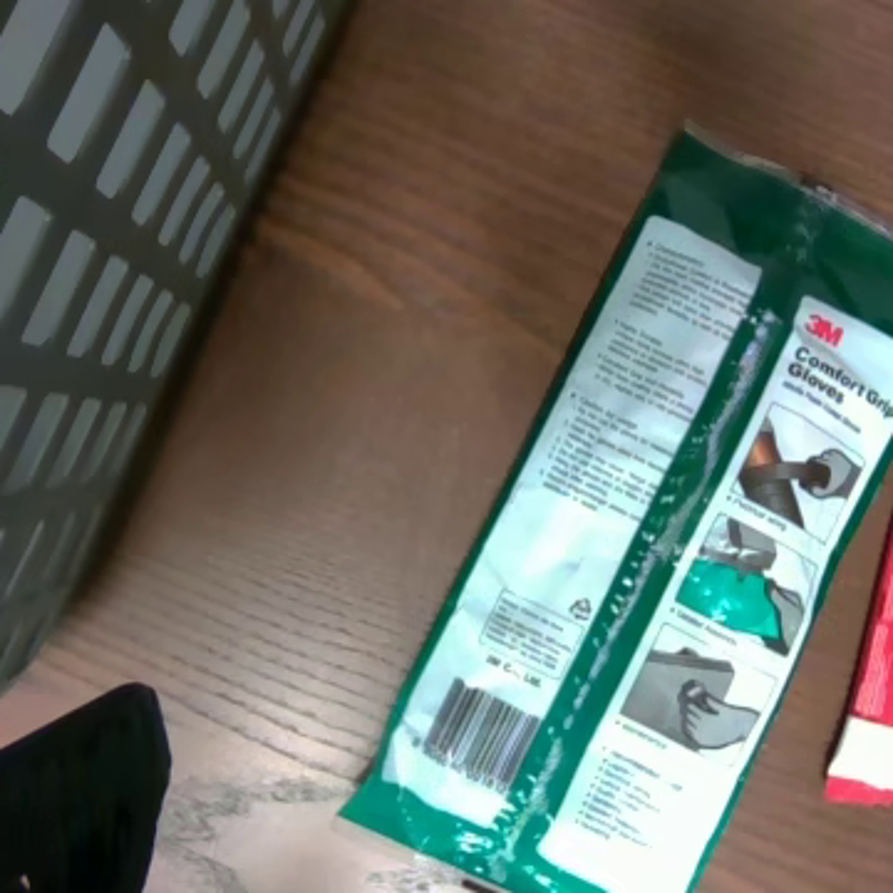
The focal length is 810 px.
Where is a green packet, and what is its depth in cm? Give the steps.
Location: (589, 698)
Opposite edges: (512, 469), (813, 616)
Apparent span = √((813 - 512)² + (616 - 469)²) = 335 px
Physical span ≈ 13.2 cm
Distance from the camera = focal length · physical span / apparent span = 810 · 13.2 / 335 = 31.9 cm
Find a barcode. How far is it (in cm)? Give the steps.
Location: (484, 730)
Opposite edges: (436, 715), (523, 758)
Apparent span = √((523 - 436)² + (758 - 715)²) = 97 px
Physical span ≈ 3.6 cm
Distance from the camera = focal length · physical span / apparent span = 810 · 3.6 / 97 = 30.1 cm
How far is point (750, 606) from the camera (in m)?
0.310
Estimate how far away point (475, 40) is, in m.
0.328
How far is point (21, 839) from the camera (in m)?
0.072
